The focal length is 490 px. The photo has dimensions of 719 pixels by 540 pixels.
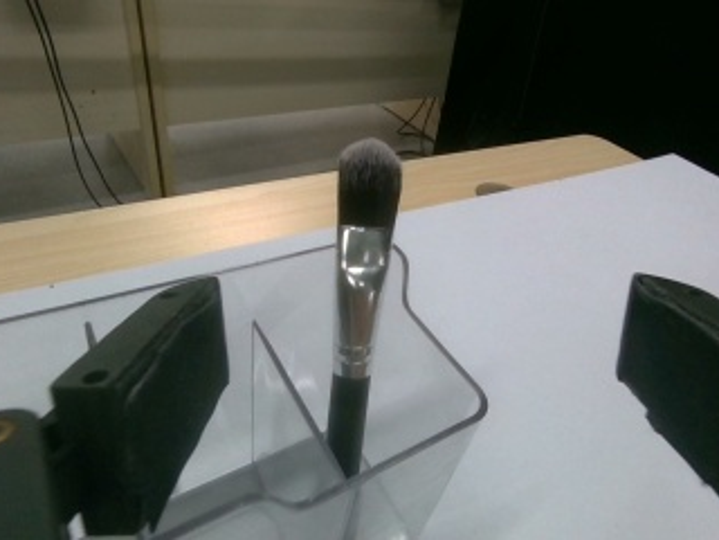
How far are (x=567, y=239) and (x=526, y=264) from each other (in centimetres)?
5.6

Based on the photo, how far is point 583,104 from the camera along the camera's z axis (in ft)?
3.891

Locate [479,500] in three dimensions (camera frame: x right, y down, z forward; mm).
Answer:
(49, 93, 194)

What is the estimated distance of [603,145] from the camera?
581 millimetres

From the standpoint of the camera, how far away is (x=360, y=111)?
7.212ft

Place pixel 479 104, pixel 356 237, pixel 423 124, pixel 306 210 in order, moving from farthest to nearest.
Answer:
pixel 423 124 > pixel 479 104 > pixel 306 210 > pixel 356 237

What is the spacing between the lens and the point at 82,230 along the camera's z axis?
0.324 meters

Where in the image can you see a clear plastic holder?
(439, 390)

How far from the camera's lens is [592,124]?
1.175 meters

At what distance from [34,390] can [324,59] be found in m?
1.527

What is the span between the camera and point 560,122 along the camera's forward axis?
1.265 meters

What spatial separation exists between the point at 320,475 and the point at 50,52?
49.71 inches

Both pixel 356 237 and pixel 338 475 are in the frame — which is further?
pixel 356 237

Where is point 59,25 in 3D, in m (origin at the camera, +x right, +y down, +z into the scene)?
(-0.641, -0.521, 1.056)

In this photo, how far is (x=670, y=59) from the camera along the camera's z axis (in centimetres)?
96.3

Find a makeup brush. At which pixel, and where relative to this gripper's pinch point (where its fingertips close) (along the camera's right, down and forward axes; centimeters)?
(358, 280), offset (-1.4, -0.5, 2.9)

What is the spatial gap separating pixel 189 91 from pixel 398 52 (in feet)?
2.309

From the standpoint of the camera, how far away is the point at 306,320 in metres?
0.155

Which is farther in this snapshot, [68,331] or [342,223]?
[342,223]
